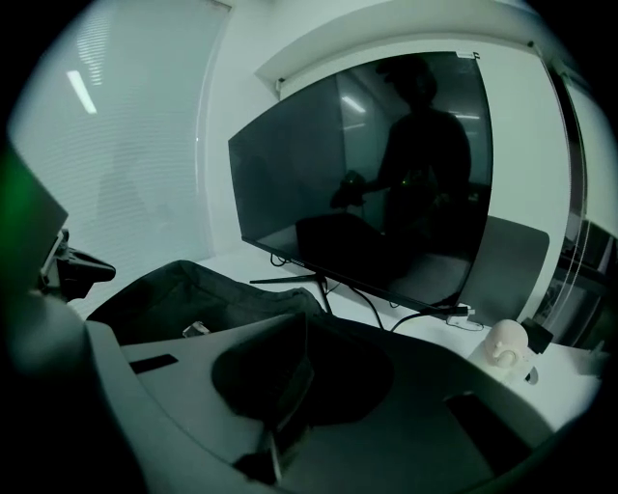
The backpack at (183, 289) has a depth from the camera of 234 millimeters.
The surface at (359, 303) has a depth from the camera of 350 millimeters.
The surface at (271, 184) has a depth from the camera of 322 millimeters.
The surface at (335, 124) has a depth from the camera of 183 millimeters.
The surface at (322, 131) has a depth from the camera of 201 millimeters.
The surface at (269, 190) has a depth from the camera of 333 millimeters.
